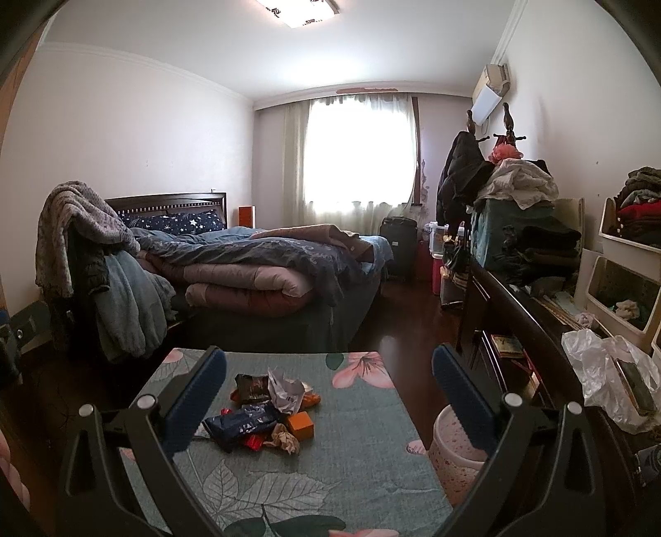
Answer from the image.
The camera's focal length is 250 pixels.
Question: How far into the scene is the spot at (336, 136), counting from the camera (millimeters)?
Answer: That's 3052 mm.

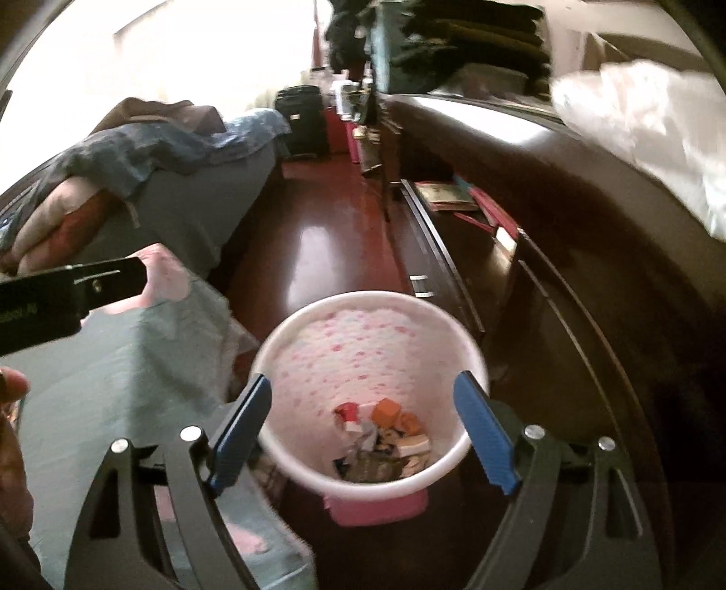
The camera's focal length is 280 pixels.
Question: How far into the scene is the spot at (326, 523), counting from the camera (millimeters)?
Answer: That's 444 mm.

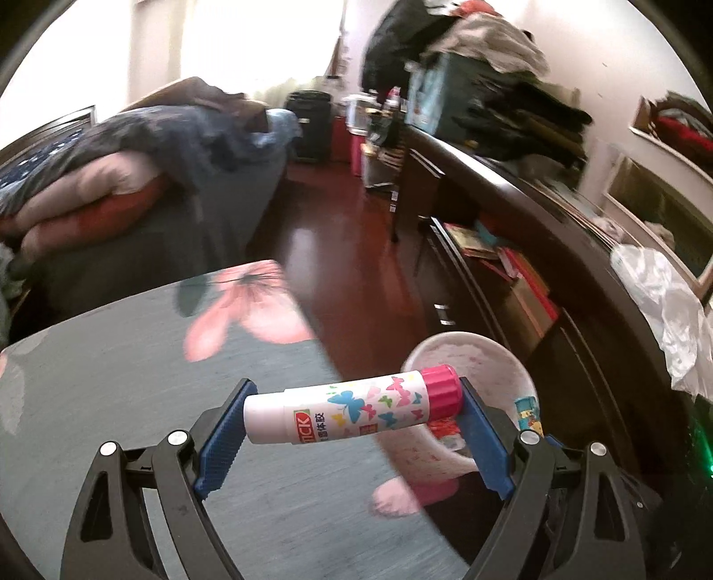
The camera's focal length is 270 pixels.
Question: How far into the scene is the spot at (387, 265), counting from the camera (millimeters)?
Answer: That's 1301 mm.

